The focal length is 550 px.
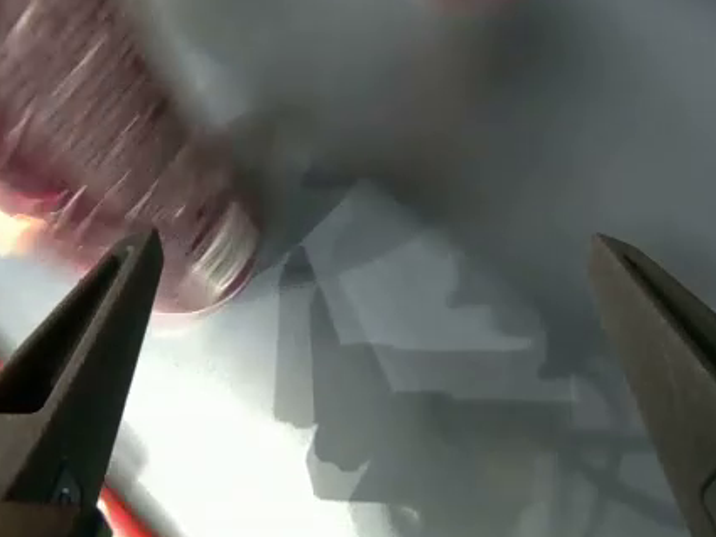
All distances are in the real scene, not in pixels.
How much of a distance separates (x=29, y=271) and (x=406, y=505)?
0.18 m

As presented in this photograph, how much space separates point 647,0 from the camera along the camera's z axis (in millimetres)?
244

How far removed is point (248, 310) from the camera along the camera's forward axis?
8.57 inches

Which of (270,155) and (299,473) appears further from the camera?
(270,155)

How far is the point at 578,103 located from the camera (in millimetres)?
235

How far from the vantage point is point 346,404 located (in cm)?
20.4

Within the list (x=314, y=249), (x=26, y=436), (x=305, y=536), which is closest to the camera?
(x=26, y=436)

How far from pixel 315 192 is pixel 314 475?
11.2 cm

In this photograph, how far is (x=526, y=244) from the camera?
0.22 meters

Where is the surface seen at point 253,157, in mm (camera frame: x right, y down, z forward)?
(-46, -49, 239)

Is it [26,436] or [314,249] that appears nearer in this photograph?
[26,436]

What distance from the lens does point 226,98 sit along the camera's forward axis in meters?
0.25

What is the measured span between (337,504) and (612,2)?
241mm

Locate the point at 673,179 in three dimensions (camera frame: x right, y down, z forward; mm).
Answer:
(125, -36, 222)

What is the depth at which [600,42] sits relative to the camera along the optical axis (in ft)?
0.79

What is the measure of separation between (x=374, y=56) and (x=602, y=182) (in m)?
0.11

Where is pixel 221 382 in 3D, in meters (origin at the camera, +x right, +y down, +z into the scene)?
(-0.053, 0.044, 0.210)

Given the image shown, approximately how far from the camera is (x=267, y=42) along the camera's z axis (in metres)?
0.26

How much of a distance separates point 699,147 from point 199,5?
0.23 m

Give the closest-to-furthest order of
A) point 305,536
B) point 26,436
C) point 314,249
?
point 26,436 → point 305,536 → point 314,249

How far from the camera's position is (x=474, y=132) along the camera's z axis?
235 mm

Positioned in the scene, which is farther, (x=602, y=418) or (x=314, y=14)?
(x=314, y=14)

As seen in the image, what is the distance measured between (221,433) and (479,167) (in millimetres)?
148
